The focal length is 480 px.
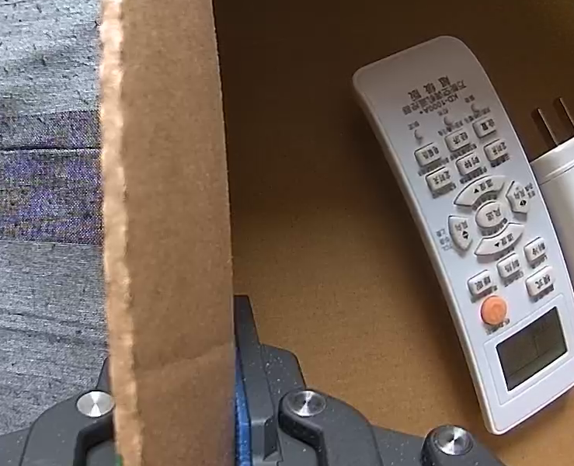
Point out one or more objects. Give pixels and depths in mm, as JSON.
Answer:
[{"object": "white remote", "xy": [476, 234], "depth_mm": 148}, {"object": "open cardboard box", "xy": [165, 118], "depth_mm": 71}]

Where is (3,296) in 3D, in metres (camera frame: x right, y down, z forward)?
(-0.108, 0.027, 0.161)

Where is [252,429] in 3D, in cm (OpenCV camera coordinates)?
(-0.5, 3.5, 8.1)

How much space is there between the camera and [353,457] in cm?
7.4

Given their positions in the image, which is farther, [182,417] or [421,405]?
[421,405]

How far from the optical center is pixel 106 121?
58 mm

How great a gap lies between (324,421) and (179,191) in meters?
0.049

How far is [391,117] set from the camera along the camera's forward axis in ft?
0.491

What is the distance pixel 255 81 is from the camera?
0.568 ft

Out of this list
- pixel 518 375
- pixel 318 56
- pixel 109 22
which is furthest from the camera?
pixel 318 56

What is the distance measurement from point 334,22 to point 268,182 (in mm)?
72

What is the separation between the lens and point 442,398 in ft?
0.529

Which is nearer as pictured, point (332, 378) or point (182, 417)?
point (182, 417)

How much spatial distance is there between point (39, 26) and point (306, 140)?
0.428 feet

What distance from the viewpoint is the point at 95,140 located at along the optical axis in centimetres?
17.1

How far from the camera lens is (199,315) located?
0.249 feet

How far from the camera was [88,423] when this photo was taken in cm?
7.5

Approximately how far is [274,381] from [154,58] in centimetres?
6.7
